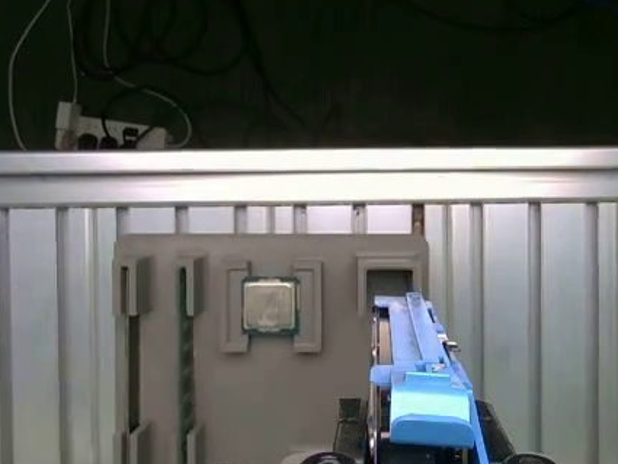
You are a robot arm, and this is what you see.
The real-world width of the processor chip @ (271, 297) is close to 1.4 in.
